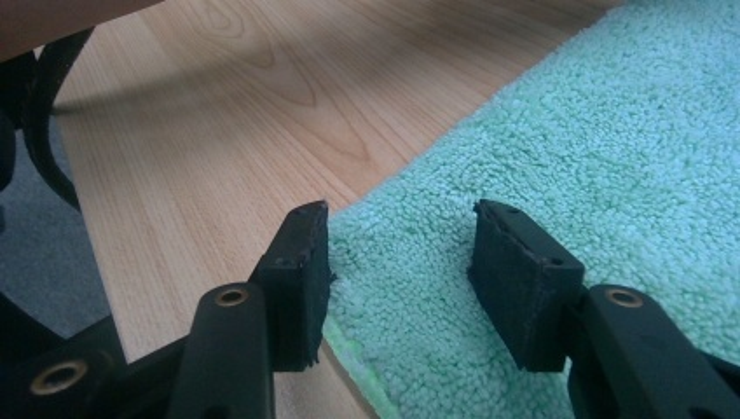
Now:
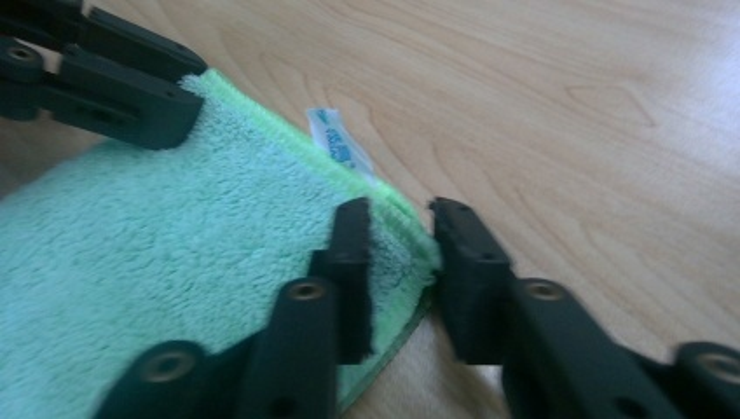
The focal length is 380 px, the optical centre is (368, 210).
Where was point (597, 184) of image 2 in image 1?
out of view
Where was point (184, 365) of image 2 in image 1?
on the gripper
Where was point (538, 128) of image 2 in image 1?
out of view
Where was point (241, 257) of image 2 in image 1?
out of view
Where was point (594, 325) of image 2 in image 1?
on the gripper
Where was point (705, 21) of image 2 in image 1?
out of view
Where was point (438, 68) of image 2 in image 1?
out of view
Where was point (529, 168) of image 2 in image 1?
out of view
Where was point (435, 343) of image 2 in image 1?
moved
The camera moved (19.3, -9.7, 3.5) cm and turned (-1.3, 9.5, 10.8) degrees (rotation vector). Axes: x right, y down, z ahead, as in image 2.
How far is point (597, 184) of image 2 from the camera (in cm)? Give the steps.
Same point in image 1: out of view, so can't triangulate
Estimated depth ≈ 11.8 cm
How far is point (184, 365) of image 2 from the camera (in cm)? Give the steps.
Same point in image 1: it moves with the camera, so can't triangulate
Estimated depth ≈ 5.7 cm
